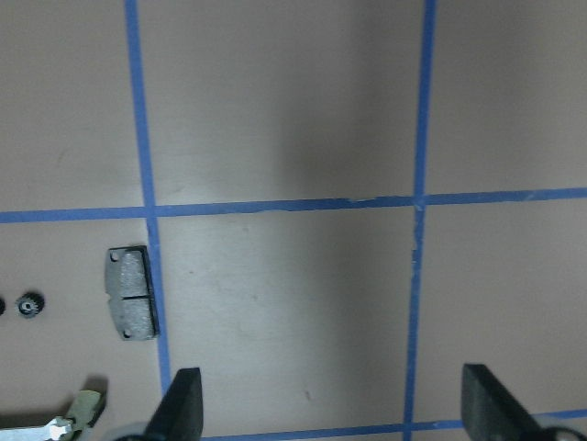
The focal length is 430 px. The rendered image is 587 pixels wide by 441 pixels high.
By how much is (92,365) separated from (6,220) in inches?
6.04

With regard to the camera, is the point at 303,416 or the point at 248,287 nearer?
the point at 248,287

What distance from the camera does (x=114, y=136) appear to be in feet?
1.180

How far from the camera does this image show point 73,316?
0.394 m

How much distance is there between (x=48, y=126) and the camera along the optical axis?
0.354 meters

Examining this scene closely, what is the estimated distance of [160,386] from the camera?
41.5 cm

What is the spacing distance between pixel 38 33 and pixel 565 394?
60.0cm

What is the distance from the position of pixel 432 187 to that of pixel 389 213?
45mm

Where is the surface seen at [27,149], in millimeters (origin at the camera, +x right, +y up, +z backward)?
(-226, 61, -357)

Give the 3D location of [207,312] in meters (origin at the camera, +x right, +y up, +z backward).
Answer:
(-0.083, -0.085, -0.401)

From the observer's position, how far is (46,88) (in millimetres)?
348

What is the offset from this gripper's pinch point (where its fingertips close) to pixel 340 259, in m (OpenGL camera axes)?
(0.029, 0.023, -0.236)

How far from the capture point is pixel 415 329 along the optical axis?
0.417m

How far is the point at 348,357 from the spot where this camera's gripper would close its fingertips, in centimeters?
27.4

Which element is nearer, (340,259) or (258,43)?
(258,43)

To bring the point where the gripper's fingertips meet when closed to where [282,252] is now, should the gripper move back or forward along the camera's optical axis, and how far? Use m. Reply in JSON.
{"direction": "forward", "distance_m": 0.231}

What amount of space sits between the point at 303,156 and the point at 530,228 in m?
0.225

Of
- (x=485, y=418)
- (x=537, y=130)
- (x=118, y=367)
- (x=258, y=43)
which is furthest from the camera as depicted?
(x=118, y=367)

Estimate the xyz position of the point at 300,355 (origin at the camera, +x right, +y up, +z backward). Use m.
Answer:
(0.004, -0.130, -0.417)

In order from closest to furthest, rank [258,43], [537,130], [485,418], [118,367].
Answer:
[485,418] → [258,43] → [537,130] → [118,367]

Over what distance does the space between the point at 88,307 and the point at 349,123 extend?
0.290m

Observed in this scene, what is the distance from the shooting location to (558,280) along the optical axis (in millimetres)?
414

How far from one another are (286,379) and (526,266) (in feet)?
0.846

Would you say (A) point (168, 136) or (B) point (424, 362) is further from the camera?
(B) point (424, 362)

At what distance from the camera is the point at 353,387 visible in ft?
1.405

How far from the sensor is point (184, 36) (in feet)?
1.132

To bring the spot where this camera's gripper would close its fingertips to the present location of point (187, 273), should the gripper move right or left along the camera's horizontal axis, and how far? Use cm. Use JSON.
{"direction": "left", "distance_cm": 11.2}
